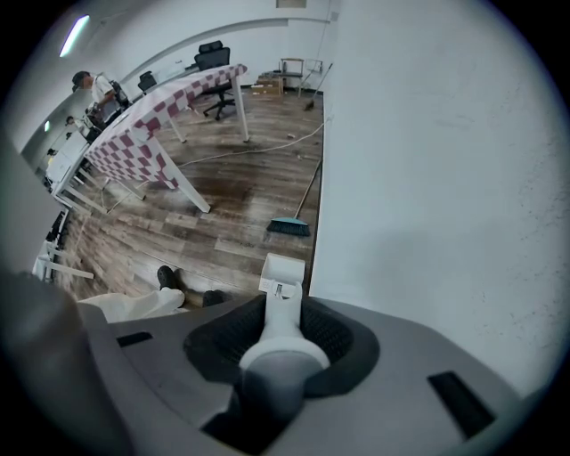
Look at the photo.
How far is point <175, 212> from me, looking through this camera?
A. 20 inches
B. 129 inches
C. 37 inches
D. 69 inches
C
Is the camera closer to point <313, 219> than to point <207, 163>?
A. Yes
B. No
A
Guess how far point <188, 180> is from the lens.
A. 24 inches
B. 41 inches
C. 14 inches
B
